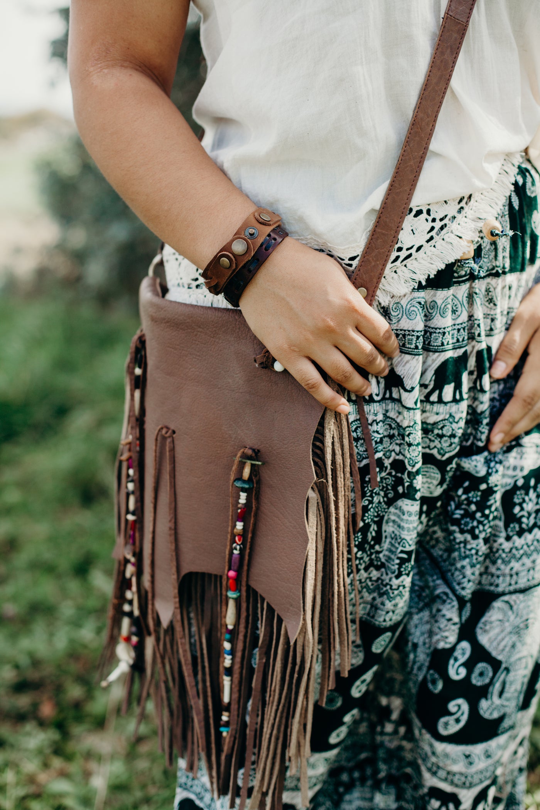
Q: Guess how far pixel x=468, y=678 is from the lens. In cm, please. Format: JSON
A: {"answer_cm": 61.2}
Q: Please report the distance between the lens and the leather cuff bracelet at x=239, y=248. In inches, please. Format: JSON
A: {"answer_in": 19.9}
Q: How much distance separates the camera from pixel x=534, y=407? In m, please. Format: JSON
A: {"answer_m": 0.583}
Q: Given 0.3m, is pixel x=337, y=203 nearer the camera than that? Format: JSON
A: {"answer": false}
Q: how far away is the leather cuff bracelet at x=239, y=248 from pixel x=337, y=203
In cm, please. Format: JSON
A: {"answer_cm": 7.1}
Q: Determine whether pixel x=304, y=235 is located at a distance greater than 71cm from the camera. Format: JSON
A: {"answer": false}
